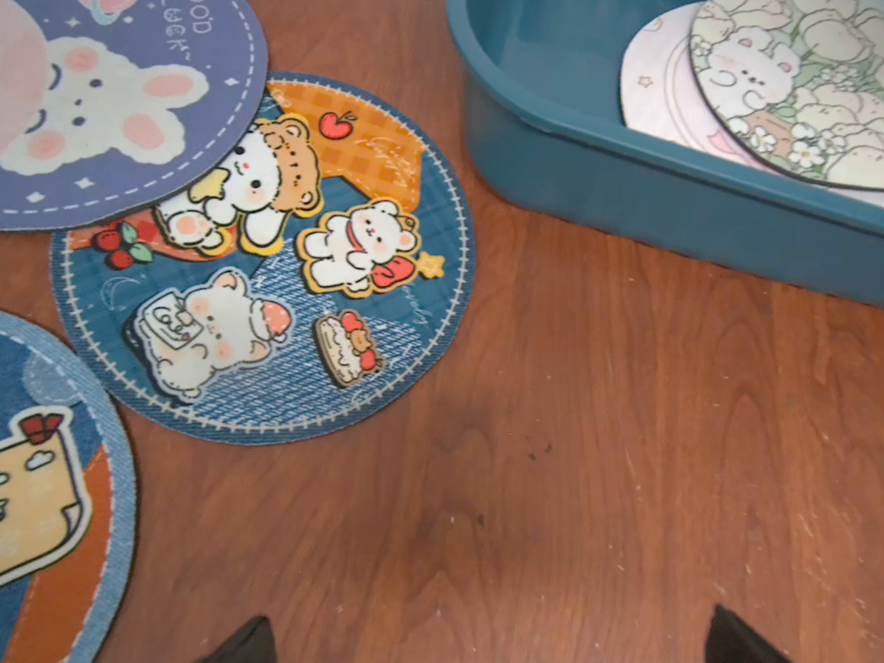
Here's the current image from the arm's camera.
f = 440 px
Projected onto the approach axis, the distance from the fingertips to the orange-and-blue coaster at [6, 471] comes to 0.07 metres.
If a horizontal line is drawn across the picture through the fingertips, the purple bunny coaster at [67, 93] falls above it.
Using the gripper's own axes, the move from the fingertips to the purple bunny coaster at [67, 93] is 0.20 metres to the left, 0.11 metres up and 0.18 metres forward.
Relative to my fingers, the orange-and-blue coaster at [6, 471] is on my left.
